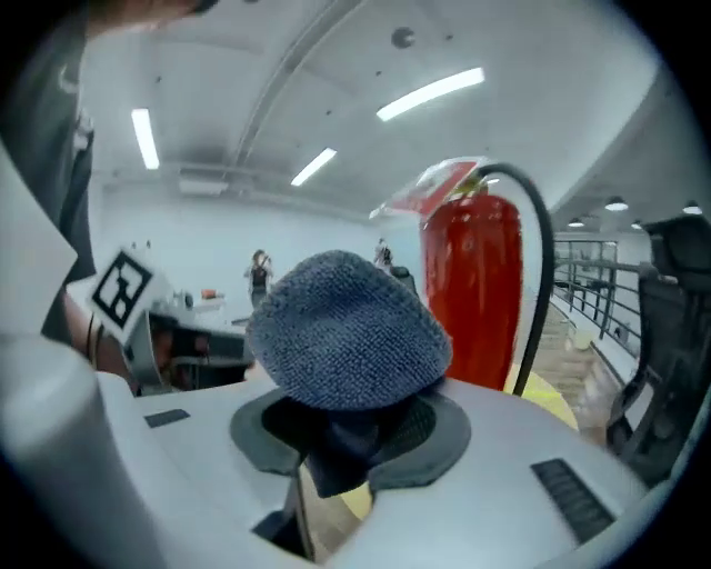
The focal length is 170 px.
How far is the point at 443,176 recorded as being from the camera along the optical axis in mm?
166

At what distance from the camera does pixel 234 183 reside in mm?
2808

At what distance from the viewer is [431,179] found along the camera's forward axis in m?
0.18
